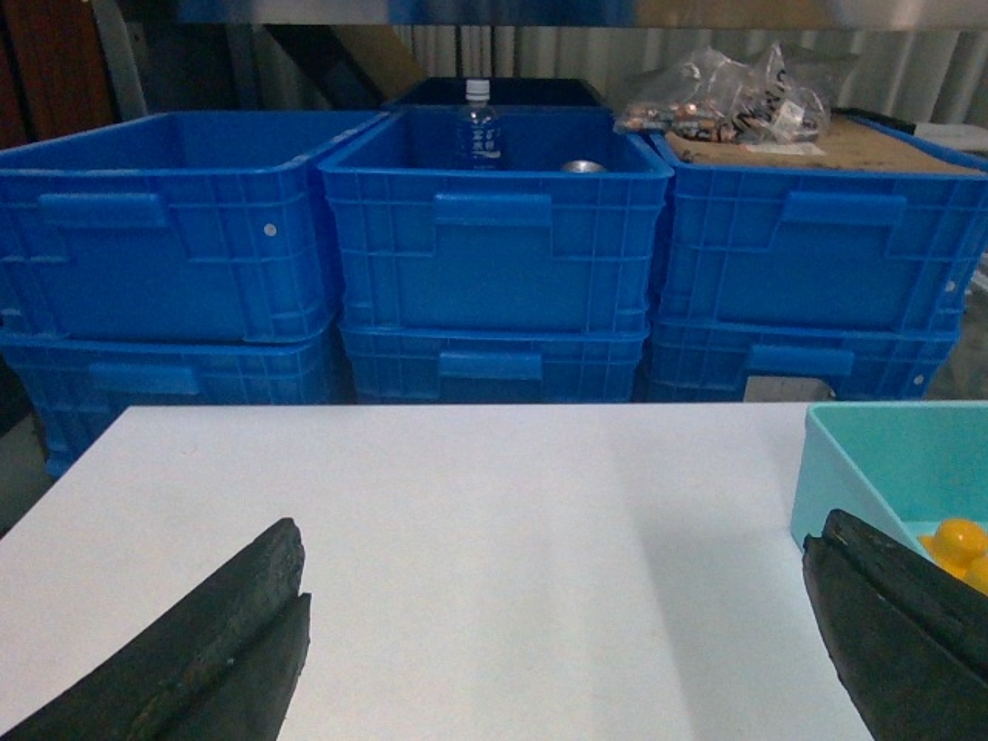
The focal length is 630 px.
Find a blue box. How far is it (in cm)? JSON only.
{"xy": [522, 247], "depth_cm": 57.3}
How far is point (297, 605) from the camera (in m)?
0.098
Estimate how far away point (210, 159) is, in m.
0.861
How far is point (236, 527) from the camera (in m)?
0.459
